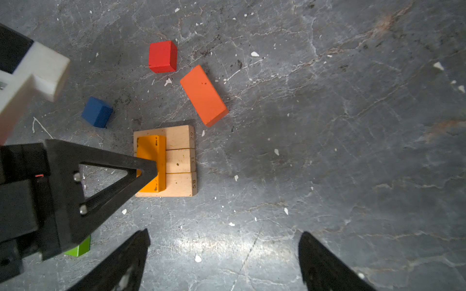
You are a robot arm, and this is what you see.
If the blue cube at pixel (x=96, y=112) were turned to face toward the red-orange bar, which way would it face in the image, right or left?
right
Which side should I shove the red cube at pixel (x=162, y=56) from, right or left, so it slides out of the frame across the closer side edge?
right
Moving the blue cube at pixel (x=96, y=112) away from the photo's centre by pulling: which side is the puller on, left or right?
left
In the unaltered camera image, is the red cube at pixel (x=162, y=56) to the right or left of the gripper?
left
If the screen darkens row by row starting at the bottom, which of the blue cube at pixel (x=96, y=112) or the red cube at pixel (x=162, y=56) goes dark first?
the blue cube
